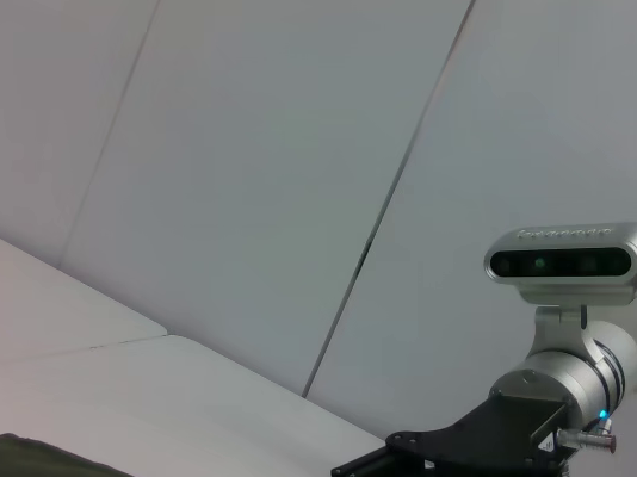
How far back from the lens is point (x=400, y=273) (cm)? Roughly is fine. It's about 84 cm away.
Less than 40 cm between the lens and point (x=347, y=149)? No
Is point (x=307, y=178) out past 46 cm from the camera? Yes
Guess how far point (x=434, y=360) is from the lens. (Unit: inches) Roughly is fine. Roughly 33 in from the viewpoint.
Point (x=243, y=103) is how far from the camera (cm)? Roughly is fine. 93 cm from the camera.
